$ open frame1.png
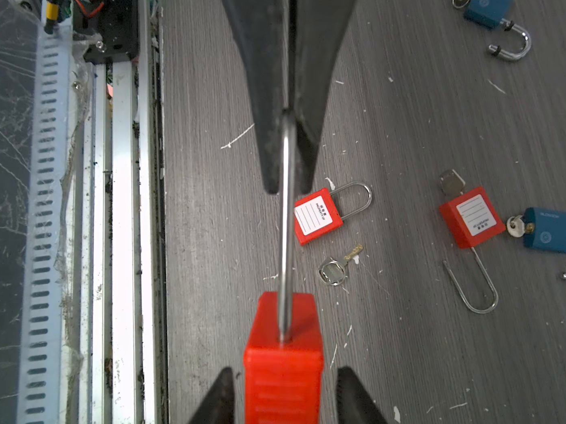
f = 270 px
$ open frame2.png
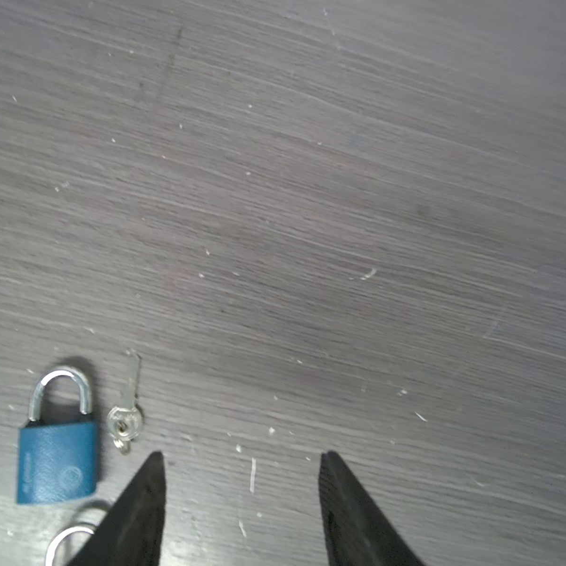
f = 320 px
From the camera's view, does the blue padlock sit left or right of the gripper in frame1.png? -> right
